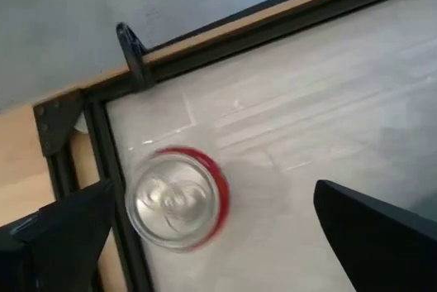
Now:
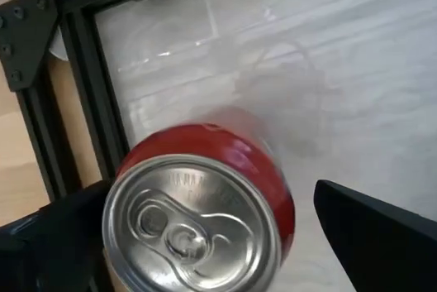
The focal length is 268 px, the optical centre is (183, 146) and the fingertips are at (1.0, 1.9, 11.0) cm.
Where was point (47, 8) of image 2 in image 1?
[77, 101]
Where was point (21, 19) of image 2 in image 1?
[57, 108]
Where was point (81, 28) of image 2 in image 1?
[98, 111]
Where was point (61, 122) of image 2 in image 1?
[76, 179]
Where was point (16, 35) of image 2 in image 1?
[53, 118]
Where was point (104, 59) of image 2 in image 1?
[112, 131]
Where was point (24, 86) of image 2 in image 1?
[54, 151]
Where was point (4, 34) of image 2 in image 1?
[44, 118]
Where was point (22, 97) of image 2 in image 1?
[50, 161]
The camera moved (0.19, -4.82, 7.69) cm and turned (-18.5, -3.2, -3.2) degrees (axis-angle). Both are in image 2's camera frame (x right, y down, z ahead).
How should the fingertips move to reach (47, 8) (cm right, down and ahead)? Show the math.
Same point in image 1: (77, 101)
Lens distortion: small
Corrected for the turn = (77, 101) rotated by (18.5, 3.2, 3.2) degrees = (88, -1)
Shift in x = 88 - 47 = 41 px
Pixels from centre = 88 - 183 = -95 px
Depth = (focal length * move right - pixels from centre * move ahead) / shift = (268 * 0.19 - (-95) * 7.69) / 41 = (50.92 - (-730.55)) / 41 = 781.47 / 41 = 19.1 cm
Right of the camera = (x - centre x) * depth / focal length = (47 - 183) * 19.1 / 268 = -9.7 cm
Down from the camera = (y - centre y) * depth / focal length = (8 - 146) * 19.1 / 268 = -9.8 cm
Offset = (right, down, depth) - fingertips = (-9.7, -9.8, 19.1) - (1.0, 1.9, 11.0) = (-10.7, -11.7, 8.1) cm
Between the fingers? no
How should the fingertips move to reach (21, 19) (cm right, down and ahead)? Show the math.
Same point in image 1: (57, 108)
Lens distortion: small
Corrected for the turn = (57, 108) rotated by (18.5, 3.2, 3.2) degrees = (67, 7)
Shift in x = 67 - 21 = 46 px
Pixels from centre = 67 - 183 = -116 px
Depth = (focal length * move right - pixels from centre * move ahead) / shift = (268 * 0.19 - (-116) * 7.69) / 46 = (50.92 - (-892.04)) / 46 = 942.96 / 46 = 20.5 cm
Right of the camera ≈ -12.6 cm
Down from the camera ≈ -9.8 cm
Offset = (right, down, depth) - fingertips = (-12.6, -9.8, 20.5) - (1.0, 1.9, 11.0) = (-13.6, -11.7, 9.5) cm
Between the fingers? no
